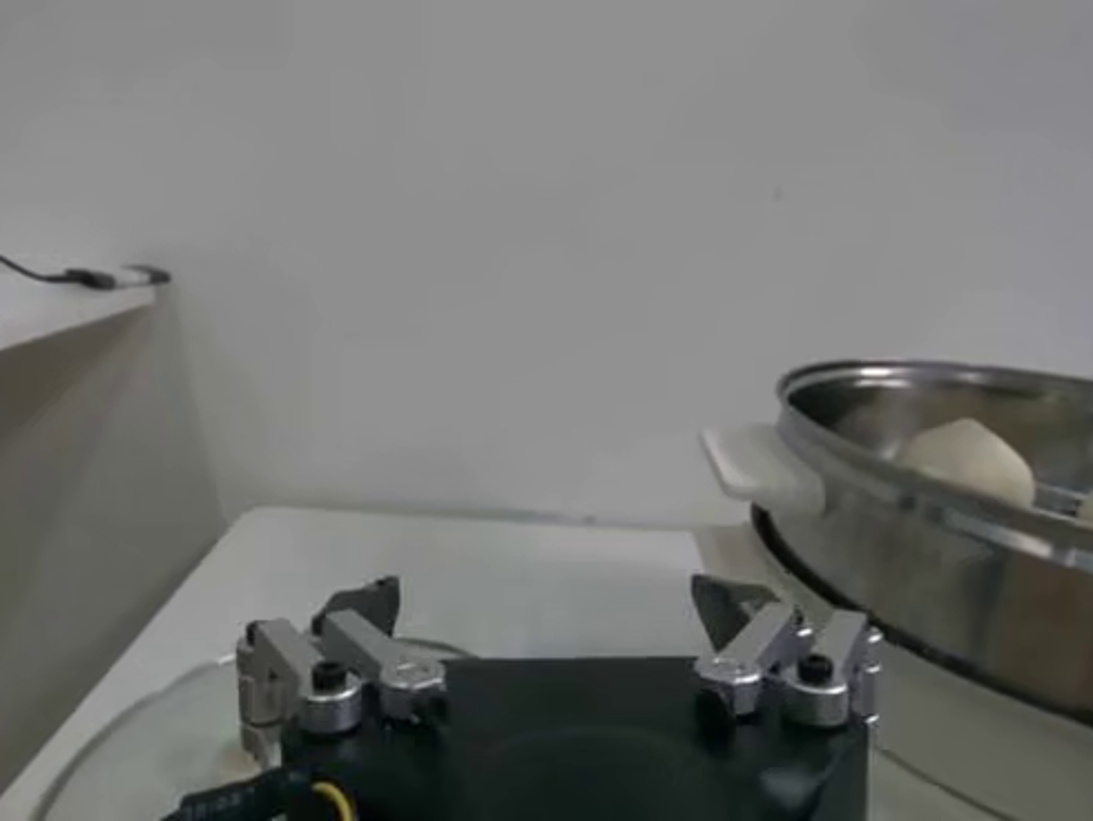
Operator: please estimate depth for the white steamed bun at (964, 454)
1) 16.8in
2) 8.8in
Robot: 1) 16.8in
